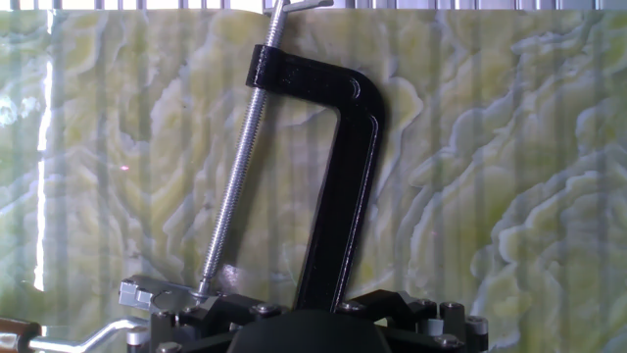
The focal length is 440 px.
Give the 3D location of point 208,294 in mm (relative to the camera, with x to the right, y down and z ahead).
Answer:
(-100, 113, 410)

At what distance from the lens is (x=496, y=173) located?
0.431 meters

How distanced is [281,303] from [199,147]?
0.555ft

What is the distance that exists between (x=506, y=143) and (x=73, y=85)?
41.8cm

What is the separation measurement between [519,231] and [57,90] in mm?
462

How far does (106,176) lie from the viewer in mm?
421

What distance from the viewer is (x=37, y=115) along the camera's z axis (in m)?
0.420

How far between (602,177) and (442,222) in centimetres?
16.2

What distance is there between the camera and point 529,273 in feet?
1.411

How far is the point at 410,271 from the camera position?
1.404 ft

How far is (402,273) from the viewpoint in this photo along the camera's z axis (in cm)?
42.8

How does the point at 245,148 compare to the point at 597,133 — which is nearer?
the point at 245,148

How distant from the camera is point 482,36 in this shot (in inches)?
16.95

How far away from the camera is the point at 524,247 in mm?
431

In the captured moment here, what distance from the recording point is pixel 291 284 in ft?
1.397

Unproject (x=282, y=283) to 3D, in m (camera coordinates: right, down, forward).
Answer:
(-0.033, 0.107, 0.426)

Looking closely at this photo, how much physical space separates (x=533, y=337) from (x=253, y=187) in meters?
0.307

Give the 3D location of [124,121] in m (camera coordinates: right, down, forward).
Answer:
(-0.182, -0.049, 0.422)

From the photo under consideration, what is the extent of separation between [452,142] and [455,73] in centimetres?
6.7
